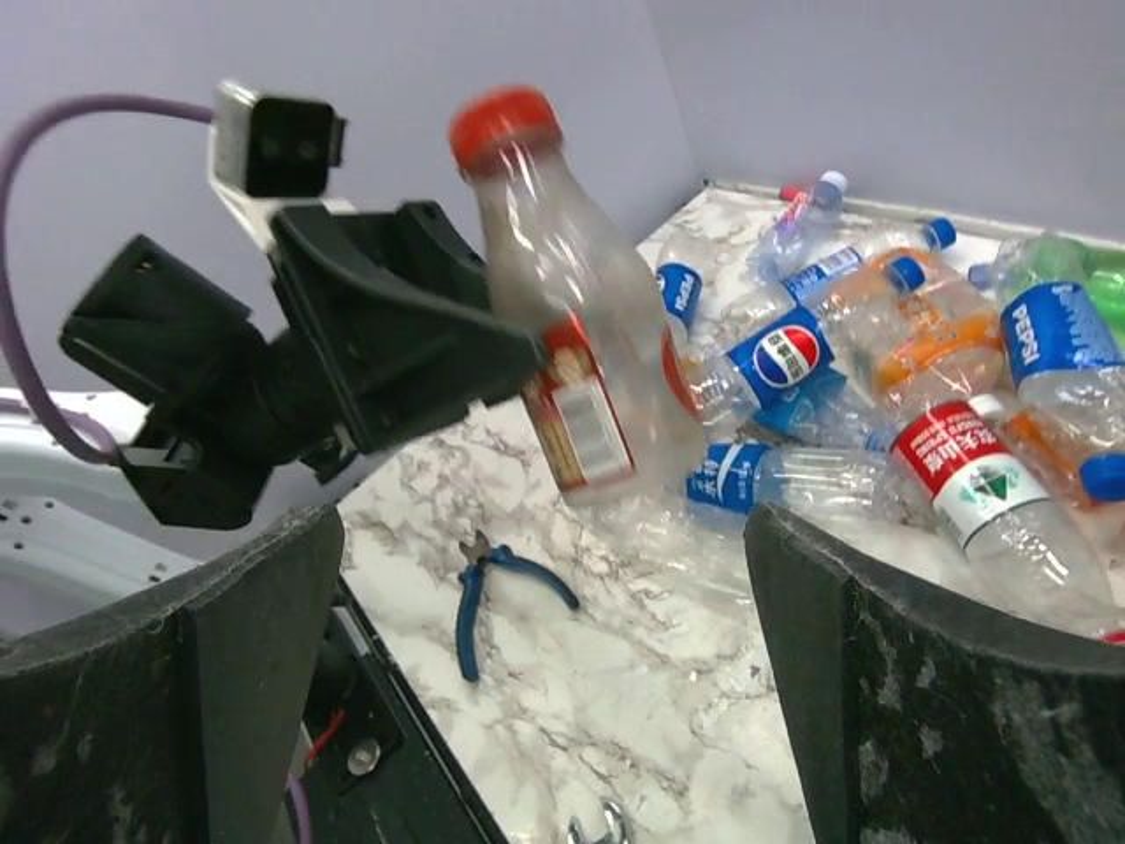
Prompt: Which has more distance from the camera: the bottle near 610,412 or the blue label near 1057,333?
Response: blue label

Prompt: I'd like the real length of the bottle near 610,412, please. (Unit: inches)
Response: 6

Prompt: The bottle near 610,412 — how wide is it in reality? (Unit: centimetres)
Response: 5

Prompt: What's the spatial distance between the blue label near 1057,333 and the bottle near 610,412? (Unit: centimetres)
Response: 42

